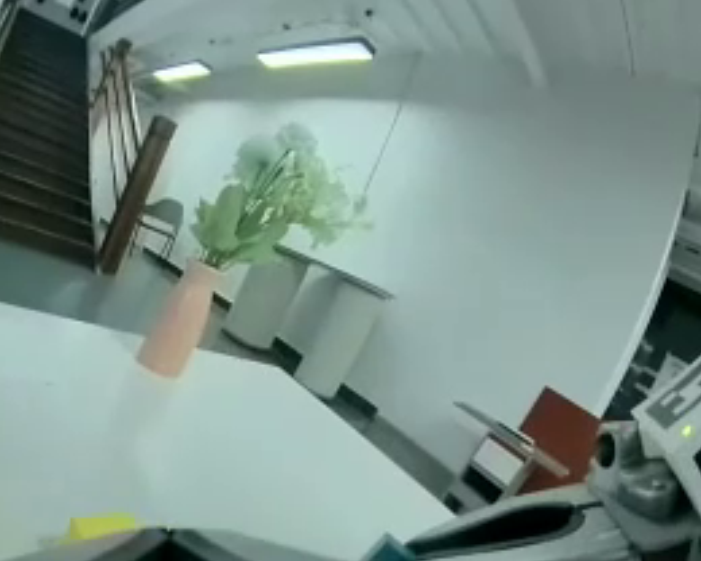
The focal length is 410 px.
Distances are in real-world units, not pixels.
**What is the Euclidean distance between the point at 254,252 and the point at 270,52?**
Estimated: 3.24 meters.

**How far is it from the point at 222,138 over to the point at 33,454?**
4.39 meters

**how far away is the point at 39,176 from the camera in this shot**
Close to 2.56 meters.

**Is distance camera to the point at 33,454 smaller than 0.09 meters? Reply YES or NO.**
NO

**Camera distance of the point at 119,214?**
That's 2.59 meters.

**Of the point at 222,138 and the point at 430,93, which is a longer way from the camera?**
The point at 222,138, by depth.

